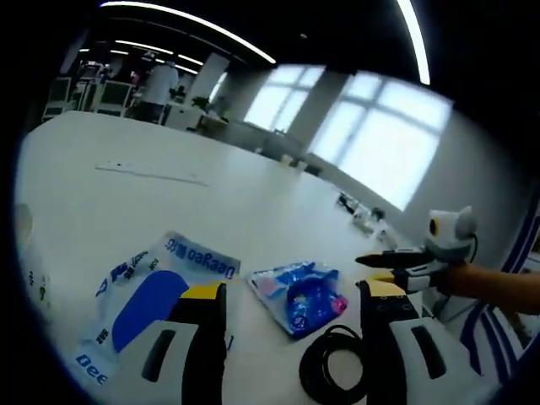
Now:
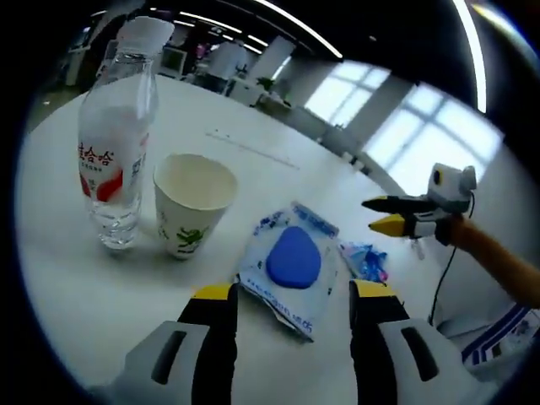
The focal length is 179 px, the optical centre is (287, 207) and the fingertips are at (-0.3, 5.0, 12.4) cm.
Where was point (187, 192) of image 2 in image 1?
out of view
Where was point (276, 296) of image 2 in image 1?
[110, 377]
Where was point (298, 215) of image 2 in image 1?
[173, 252]
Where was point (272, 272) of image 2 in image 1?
[115, 343]
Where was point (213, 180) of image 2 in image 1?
out of view
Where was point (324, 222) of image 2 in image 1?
[212, 254]
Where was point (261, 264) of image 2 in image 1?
[106, 335]
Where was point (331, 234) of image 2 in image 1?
[229, 271]
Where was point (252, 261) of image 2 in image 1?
[89, 333]
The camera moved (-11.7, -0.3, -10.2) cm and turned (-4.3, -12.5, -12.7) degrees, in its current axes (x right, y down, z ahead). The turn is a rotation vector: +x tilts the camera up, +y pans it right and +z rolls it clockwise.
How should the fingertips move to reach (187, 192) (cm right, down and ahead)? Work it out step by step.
Same point in image 1: out of view, so can't triangulate
Depth by eye ≈ 14.7 cm
Right of the camera ≈ -9.2 cm
Down from the camera ≈ -1.3 cm
Offset = (right, down, depth) - fingertips = (-9.2, -1.3, 14.7) - (-0.3, 5.0, 12.4) = (-8.9, -6.3, 2.3) cm
Between the fingers? no
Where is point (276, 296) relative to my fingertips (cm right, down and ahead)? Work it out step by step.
Same point in image 1: (110, 377)
Lens distortion: too large to triangulate
Depth by eye ≈ 17.0 cm
Right of the camera ≈ -1.1 cm
Down from the camera ≈ 9.3 cm
Offset = (right, down, depth) - fingertips = (-1.1, 9.3, 17.0) - (-0.3, 5.0, 12.4) = (-0.8, 4.3, 4.6) cm
Between the fingers? no
